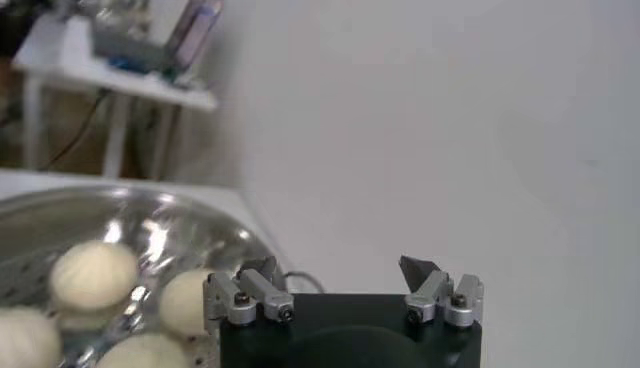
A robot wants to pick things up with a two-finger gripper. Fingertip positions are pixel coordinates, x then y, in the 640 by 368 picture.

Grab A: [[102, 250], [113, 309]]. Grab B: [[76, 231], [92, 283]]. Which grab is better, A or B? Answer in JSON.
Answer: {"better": "A", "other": "finger_hits_object"}

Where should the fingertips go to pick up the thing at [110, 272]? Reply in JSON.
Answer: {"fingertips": [[47, 266], [143, 282]]}

